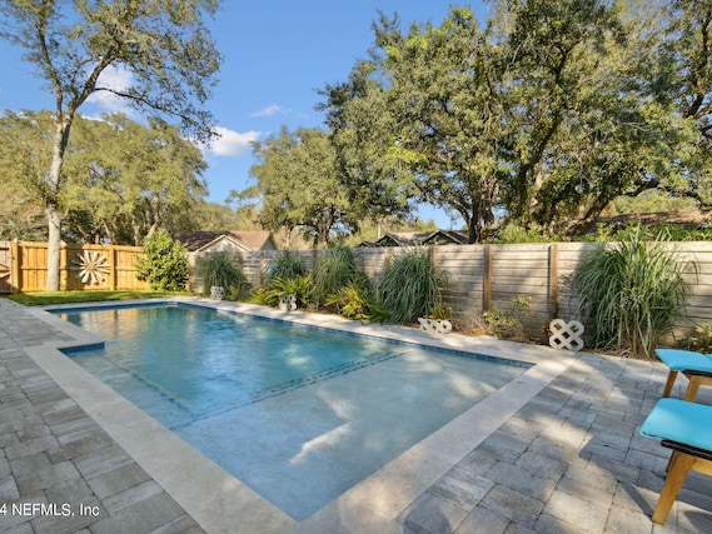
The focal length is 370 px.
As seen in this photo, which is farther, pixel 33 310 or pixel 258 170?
pixel 258 170

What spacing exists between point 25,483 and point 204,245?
93.9 feet

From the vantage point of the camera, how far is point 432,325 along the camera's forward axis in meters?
6.78

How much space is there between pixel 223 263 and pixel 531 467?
11.6 m

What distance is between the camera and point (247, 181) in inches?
1010

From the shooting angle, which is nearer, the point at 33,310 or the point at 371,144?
the point at 33,310

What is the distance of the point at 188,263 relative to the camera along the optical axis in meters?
14.5

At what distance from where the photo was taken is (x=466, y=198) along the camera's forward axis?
568 inches

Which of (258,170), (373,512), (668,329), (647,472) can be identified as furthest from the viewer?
(258,170)

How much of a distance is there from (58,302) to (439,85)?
40.6 feet

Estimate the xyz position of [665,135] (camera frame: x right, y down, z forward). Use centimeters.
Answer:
(777, -331, 911)

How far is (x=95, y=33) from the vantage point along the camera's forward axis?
39.7 ft

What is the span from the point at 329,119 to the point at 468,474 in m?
17.0

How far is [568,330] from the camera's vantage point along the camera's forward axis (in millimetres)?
5336

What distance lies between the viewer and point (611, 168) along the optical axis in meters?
11.0

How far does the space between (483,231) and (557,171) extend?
10.5 feet

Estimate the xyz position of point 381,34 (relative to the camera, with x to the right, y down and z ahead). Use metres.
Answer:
(0.90, -8.34, 13.14)

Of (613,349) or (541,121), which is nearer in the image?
(613,349)

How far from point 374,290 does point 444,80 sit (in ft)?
21.8

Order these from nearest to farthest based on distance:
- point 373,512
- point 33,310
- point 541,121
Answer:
point 373,512
point 33,310
point 541,121

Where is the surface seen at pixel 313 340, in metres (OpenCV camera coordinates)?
(-0.79, 1.37, 6.85)

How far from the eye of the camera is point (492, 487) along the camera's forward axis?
2059 millimetres

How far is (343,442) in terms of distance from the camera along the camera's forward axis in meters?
3.10
